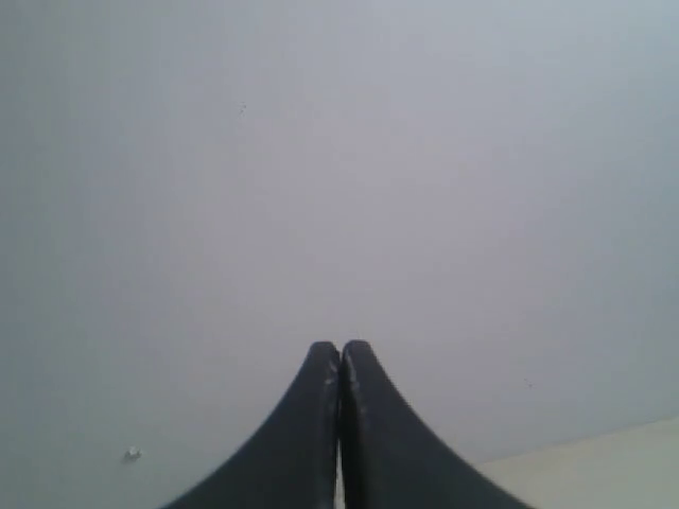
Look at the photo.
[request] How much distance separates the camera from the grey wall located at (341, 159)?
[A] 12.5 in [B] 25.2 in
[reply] [B] 25.2 in
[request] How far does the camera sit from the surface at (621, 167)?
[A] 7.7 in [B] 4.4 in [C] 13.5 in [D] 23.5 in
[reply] [D] 23.5 in
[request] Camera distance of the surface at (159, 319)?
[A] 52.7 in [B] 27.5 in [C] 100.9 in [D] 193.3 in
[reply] [B] 27.5 in
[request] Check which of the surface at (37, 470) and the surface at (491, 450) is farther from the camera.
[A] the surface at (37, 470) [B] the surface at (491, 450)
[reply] [A] the surface at (37, 470)
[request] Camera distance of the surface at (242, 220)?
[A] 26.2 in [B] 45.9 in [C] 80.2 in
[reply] [A] 26.2 in
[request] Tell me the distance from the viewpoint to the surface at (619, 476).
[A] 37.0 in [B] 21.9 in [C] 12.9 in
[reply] [B] 21.9 in
